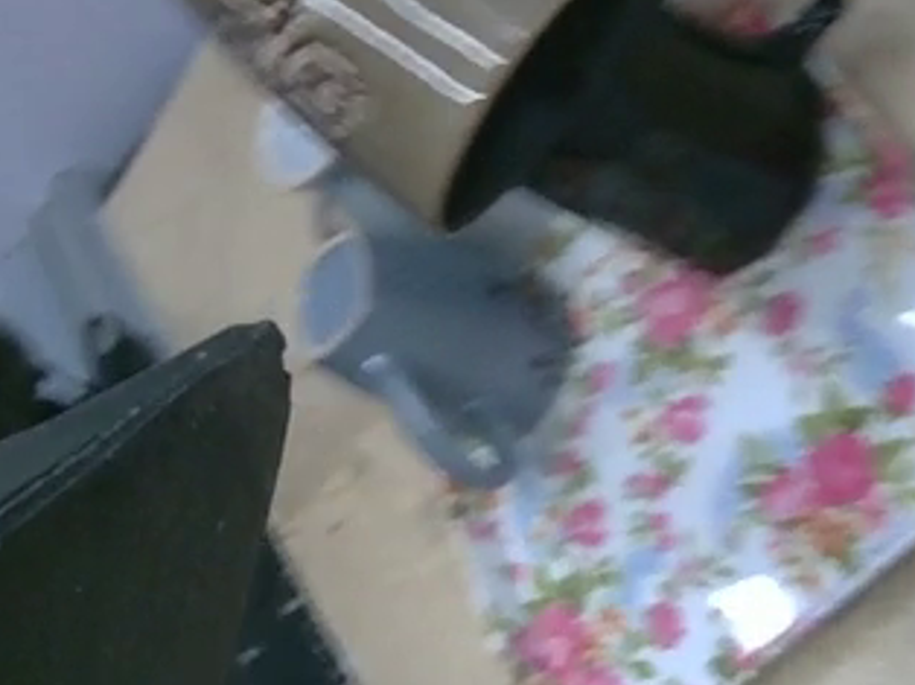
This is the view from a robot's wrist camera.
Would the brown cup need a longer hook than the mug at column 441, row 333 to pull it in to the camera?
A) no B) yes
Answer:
A
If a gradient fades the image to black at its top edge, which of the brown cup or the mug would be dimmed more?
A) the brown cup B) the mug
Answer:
A
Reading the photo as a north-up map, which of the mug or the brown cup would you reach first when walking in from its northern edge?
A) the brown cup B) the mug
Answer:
A
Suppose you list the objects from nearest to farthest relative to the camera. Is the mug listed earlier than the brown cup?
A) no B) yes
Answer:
A
